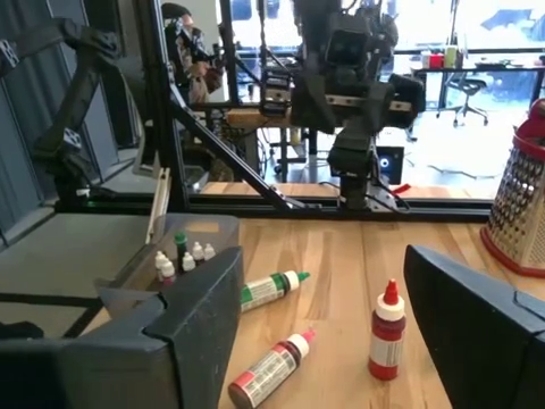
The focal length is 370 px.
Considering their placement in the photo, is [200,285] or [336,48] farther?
[336,48]

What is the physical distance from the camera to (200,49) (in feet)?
6.525

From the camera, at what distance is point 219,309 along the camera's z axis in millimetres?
83

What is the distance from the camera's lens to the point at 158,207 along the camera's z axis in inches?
27.98

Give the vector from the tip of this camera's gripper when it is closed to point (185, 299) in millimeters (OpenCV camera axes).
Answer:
(-35, 1, -35)

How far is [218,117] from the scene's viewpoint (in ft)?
6.149

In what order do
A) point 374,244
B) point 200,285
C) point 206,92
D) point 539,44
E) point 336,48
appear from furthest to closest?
1. point 539,44
2. point 206,92
3. point 374,244
4. point 336,48
5. point 200,285

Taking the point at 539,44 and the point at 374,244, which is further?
the point at 539,44

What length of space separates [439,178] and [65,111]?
275.5 centimetres

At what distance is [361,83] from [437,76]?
4.055 metres

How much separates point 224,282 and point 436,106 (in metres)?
4.494

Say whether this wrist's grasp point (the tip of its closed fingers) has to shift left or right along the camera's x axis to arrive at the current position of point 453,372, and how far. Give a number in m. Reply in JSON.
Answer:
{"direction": "right", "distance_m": 0.022}

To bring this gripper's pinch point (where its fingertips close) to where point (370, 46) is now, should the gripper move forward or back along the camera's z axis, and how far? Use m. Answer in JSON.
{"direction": "forward", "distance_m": 0.299}

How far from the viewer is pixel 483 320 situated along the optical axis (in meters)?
0.068

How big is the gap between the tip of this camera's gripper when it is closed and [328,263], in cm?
50.4

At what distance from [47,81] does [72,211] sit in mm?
2611

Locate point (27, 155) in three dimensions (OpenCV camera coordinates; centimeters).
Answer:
(-177.3, -36.0, 279.3)

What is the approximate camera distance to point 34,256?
2.364 metres

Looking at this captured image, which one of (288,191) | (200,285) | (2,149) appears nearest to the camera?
(200,285)

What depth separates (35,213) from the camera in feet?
9.305

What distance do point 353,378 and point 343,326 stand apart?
79mm

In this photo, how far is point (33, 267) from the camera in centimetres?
224.2

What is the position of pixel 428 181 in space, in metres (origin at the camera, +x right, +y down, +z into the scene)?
(1.241, -0.186, 2.855)

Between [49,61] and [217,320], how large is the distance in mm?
3466

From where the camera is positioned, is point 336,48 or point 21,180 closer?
point 336,48

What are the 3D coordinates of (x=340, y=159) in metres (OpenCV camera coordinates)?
(0.124, -0.082, 0.670)

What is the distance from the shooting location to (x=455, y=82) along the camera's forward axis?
382.4 centimetres
